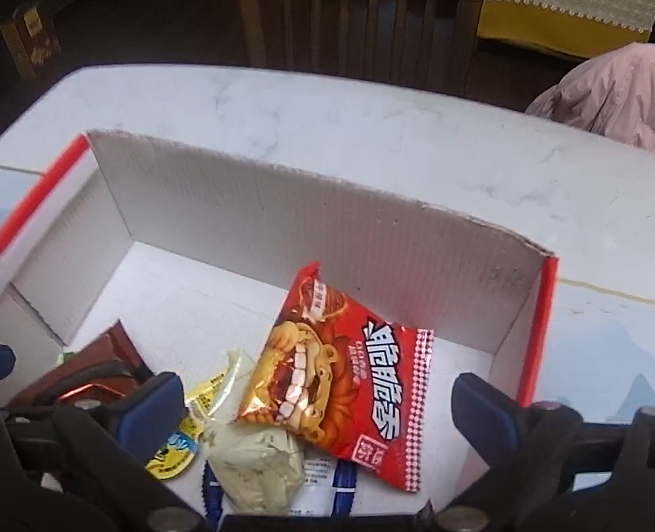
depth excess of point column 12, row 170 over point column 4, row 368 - 220 millimeters
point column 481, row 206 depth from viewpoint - 368 millimeters
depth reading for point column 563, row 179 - 383 millimeters
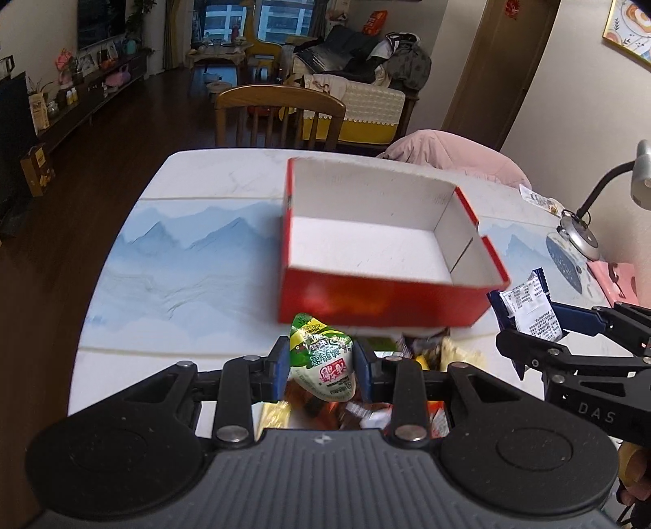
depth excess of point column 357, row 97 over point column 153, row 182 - 1287 millimeters
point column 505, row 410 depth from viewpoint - 60 millimeters
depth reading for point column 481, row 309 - 366 millimeters
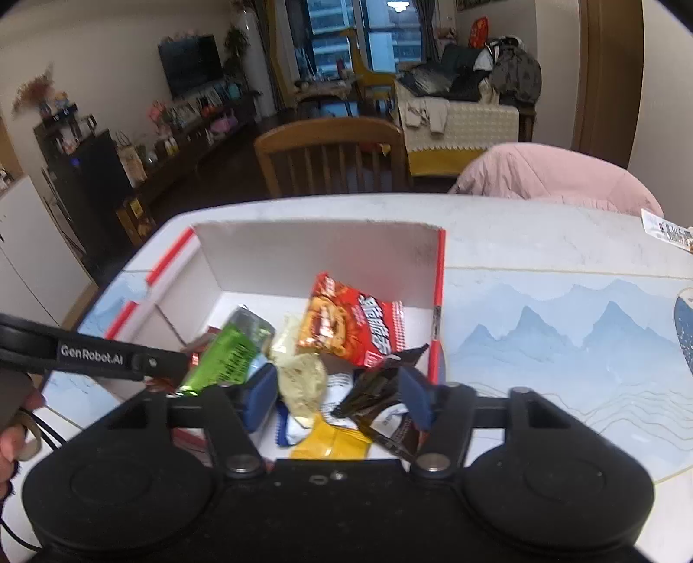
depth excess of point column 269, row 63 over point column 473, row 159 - 1986 millimeters
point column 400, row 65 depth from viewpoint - 3644 millimeters
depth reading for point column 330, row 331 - 267 millimeters
